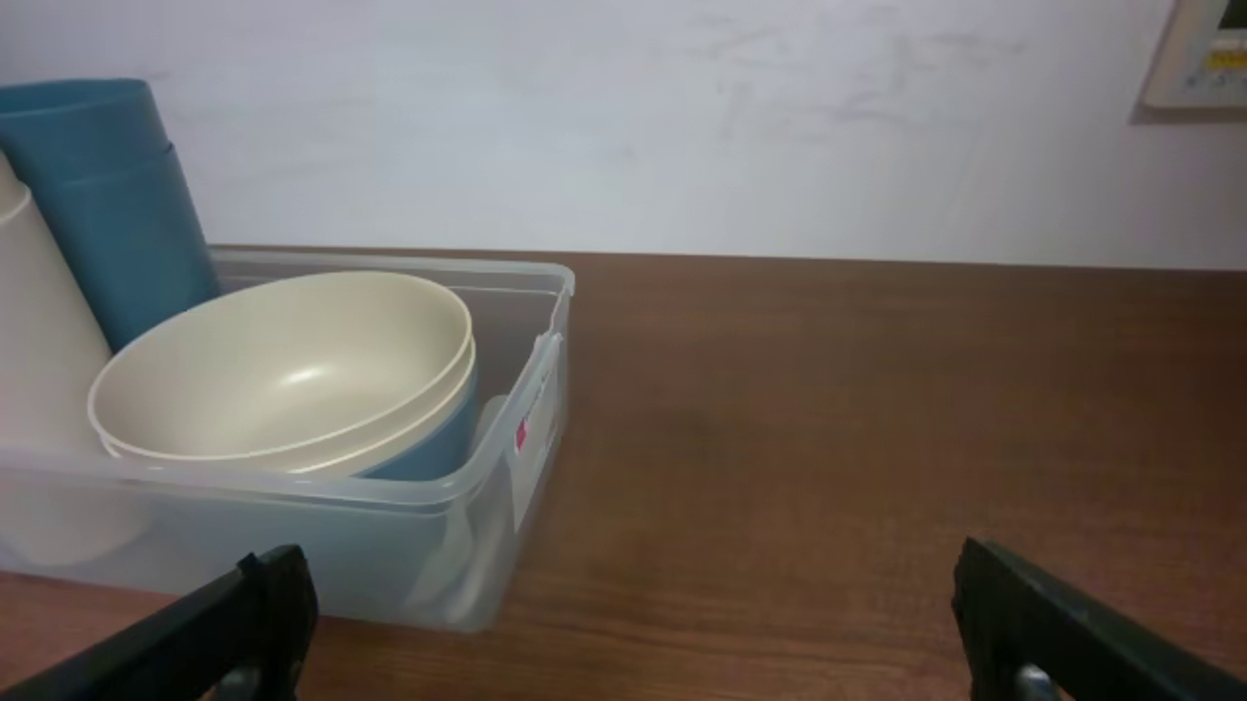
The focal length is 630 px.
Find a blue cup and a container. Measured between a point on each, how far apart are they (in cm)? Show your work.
Blue cup: pixel (123, 222), depth ≈ 30.8 cm
Container: pixel (410, 544), depth ≈ 23.5 cm
Offset across the image ≈ 21.4 cm
Depth offset = 30.8 − 23.5 = 7.3 cm
Straight-line distance = √(offset across the image² + depth offset²) = √(21.4² + 7.3²) = 22.6 cm
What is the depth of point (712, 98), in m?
0.545
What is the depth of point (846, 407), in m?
0.406
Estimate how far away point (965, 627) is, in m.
0.092
